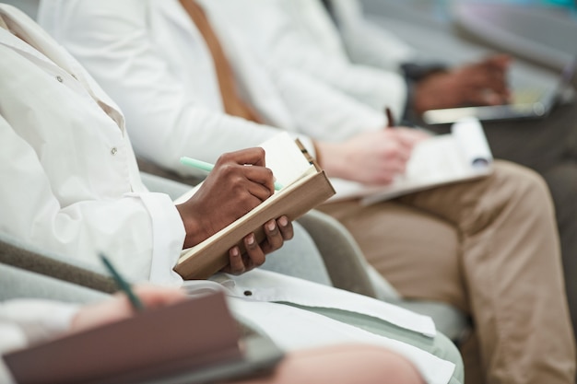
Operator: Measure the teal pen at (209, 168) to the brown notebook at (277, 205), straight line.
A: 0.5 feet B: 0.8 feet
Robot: A: 0.5 feet
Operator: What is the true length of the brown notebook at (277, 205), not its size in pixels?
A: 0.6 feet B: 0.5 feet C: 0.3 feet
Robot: A: 0.6 feet
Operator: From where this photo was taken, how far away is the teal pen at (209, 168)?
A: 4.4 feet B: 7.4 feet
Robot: A: 4.4 feet
